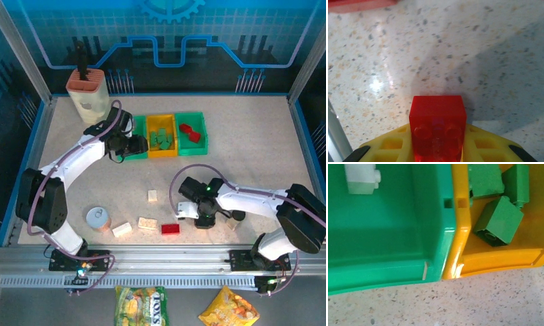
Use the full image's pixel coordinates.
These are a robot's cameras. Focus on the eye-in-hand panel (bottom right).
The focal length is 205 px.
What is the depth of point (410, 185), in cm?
19.5
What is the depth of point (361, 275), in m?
0.15
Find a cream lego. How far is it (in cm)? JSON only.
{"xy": [361, 169], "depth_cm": 15.1}
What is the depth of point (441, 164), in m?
0.13
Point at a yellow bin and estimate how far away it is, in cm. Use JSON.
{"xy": [505, 257], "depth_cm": 19.6}
